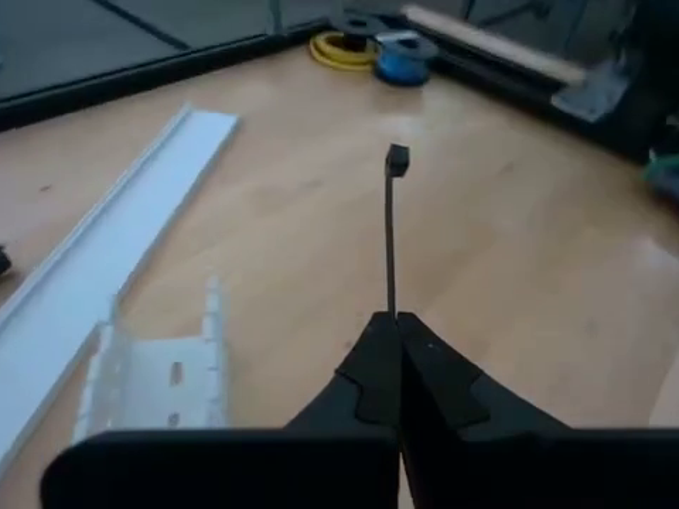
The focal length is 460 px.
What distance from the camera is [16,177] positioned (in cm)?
33.1

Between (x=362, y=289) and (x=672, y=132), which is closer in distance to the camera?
(x=362, y=289)

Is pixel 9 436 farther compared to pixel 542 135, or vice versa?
pixel 542 135

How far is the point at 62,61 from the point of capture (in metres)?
2.046

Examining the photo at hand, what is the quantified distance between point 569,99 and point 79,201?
0.456m

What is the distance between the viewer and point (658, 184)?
1.209ft

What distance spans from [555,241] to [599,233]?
0.042 m

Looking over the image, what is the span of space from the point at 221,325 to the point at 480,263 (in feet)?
0.568

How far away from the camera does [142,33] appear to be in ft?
7.683

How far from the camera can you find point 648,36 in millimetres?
380

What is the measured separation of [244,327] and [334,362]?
55 millimetres

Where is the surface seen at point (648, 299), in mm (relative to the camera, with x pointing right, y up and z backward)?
(209, -30, -299)

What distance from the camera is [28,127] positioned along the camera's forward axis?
37.7 cm

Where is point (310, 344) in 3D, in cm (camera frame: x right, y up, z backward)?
(-1.6, -4.9, -25.3)

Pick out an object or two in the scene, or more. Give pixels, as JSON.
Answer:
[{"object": "ziptie", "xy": [391, 242]}]

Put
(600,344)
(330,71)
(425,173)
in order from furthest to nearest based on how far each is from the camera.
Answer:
(330,71)
(425,173)
(600,344)

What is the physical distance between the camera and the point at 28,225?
299 mm

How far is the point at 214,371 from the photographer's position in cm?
23.1
